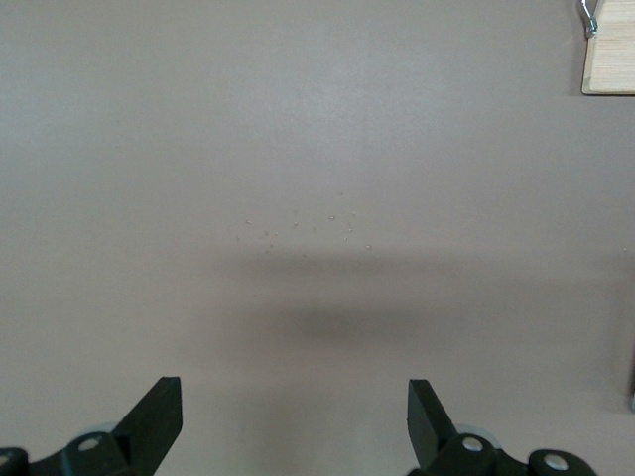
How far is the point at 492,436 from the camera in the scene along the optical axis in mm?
526

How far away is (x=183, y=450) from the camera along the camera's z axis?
58.3 cm

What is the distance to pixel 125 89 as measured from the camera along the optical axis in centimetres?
49.7

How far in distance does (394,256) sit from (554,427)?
33.0cm

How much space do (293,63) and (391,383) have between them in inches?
17.44

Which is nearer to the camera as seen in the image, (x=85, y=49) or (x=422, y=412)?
(x=422, y=412)

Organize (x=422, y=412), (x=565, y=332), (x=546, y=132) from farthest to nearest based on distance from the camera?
(x=565, y=332)
(x=546, y=132)
(x=422, y=412)

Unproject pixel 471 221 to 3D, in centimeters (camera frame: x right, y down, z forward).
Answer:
(19.3, -2.6, 48.9)

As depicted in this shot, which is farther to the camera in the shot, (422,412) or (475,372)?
(475,372)

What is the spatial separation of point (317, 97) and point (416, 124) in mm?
128

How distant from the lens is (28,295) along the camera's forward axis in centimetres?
55.9

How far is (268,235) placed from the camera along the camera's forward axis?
514 millimetres

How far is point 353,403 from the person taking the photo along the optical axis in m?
0.546

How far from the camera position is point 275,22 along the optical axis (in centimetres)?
46.7

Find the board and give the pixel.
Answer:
(609, 59)

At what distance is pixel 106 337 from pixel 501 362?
0.561m

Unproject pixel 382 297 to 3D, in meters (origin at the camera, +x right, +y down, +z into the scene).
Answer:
(0.083, 0.073, 0.516)

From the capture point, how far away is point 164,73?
1.604ft
